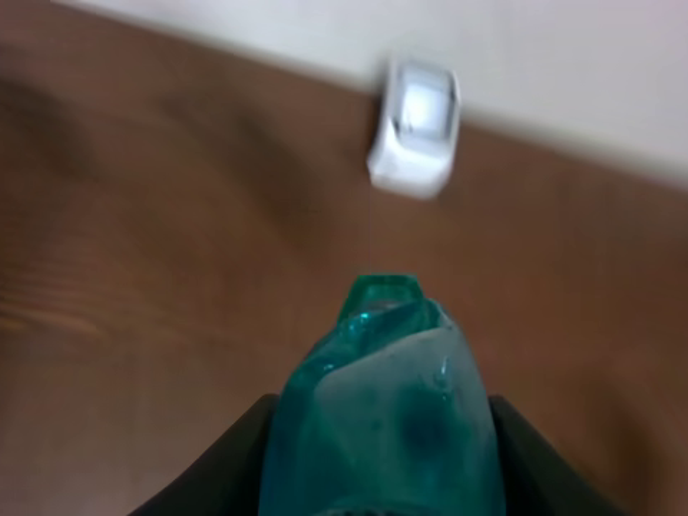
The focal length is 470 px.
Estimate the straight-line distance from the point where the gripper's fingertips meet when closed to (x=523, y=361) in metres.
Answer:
0.50

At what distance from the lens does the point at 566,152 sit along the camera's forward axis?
0.68 metres

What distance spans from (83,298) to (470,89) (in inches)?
19.14

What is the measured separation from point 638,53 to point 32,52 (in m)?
0.65

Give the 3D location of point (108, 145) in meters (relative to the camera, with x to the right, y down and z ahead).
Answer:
(-0.230, -0.110, 0.470)

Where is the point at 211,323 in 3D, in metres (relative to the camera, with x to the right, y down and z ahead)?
(-0.124, 0.062, 0.448)

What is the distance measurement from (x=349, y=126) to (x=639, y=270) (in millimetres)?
473

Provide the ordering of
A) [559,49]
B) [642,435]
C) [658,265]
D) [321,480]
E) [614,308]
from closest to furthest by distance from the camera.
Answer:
[321,480]
[559,49]
[642,435]
[614,308]
[658,265]

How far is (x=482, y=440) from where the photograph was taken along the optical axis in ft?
0.25

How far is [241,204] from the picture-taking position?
49.5cm

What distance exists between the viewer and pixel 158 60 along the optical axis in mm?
517

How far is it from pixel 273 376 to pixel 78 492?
0.571ft

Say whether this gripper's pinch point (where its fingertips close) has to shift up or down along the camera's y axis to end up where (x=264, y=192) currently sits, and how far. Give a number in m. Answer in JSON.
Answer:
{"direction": "up", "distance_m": 0.104}

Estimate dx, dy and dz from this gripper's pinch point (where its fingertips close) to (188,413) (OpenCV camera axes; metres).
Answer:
(-0.142, 0.103, 0.323)

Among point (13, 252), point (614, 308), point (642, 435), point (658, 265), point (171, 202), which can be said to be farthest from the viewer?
point (658, 265)

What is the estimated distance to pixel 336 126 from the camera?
56.4cm

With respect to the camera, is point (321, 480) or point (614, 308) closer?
point (321, 480)

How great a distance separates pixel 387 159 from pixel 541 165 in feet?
0.93

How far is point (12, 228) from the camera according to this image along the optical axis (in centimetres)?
42.1

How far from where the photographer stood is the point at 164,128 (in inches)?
19.48

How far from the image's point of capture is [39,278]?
0.41 metres

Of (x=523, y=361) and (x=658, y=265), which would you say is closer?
(x=523, y=361)

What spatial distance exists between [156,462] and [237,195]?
0.26 m

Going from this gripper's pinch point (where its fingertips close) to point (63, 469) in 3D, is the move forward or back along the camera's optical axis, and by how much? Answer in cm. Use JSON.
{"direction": "forward", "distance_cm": 28.3}

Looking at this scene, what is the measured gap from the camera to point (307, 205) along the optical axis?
0.52 m

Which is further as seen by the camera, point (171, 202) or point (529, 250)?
point (529, 250)

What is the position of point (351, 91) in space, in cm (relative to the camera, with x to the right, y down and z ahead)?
(1.1, -21.1, 58.8)
